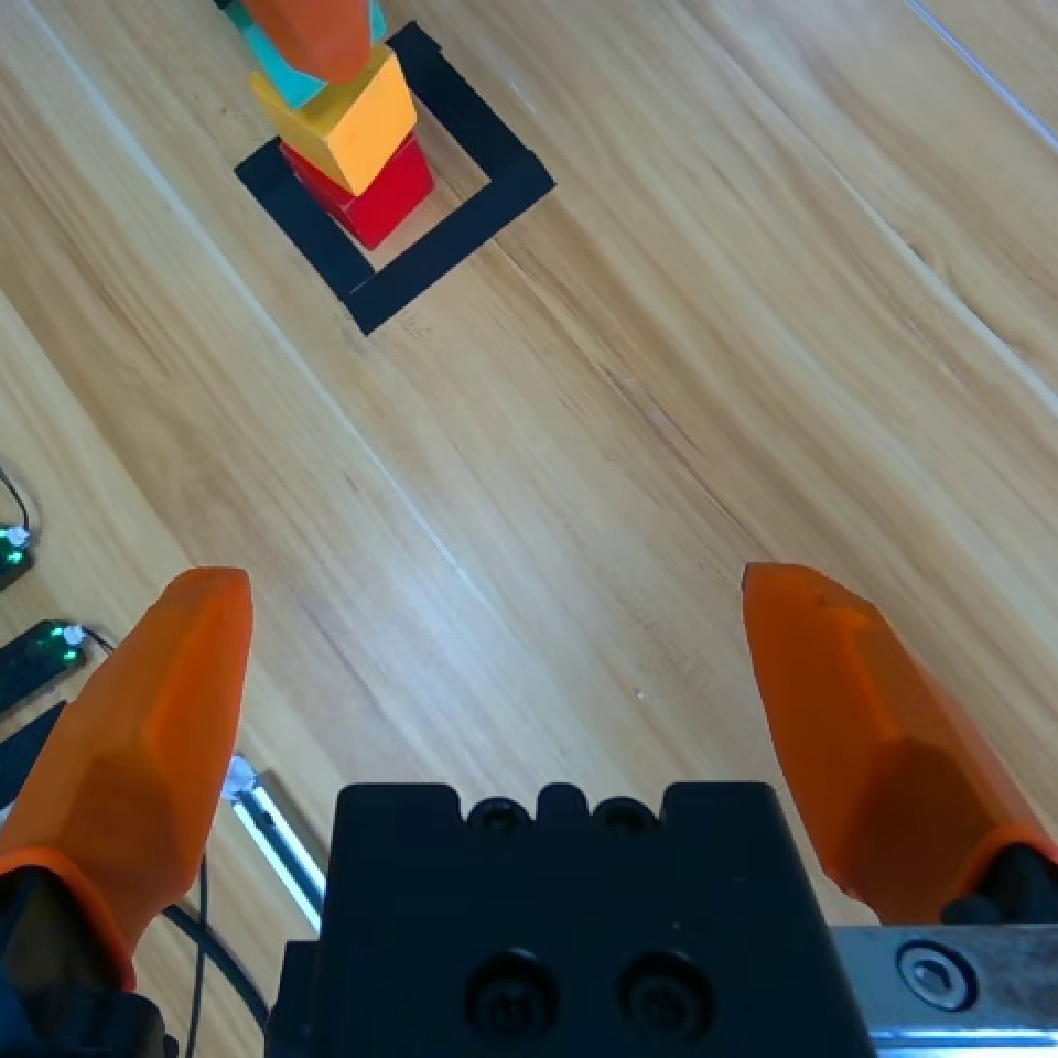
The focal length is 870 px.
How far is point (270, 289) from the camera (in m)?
0.377
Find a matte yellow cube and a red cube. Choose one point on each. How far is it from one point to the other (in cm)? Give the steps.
Matte yellow cube: at (355, 126), depth: about 29.8 cm
Red cube: at (369, 214), depth: about 34.9 cm
Gap across the image: about 1.1 cm
Depth gap = 34.9 - 29.8 = 5.1 cm
Straight-line distance = sqrt(gap across the image^2 + depth gap^2) = sqrt(1.1^2 + 5.1^2) = 5.2 cm
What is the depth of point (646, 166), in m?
0.356
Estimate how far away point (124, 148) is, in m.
0.394
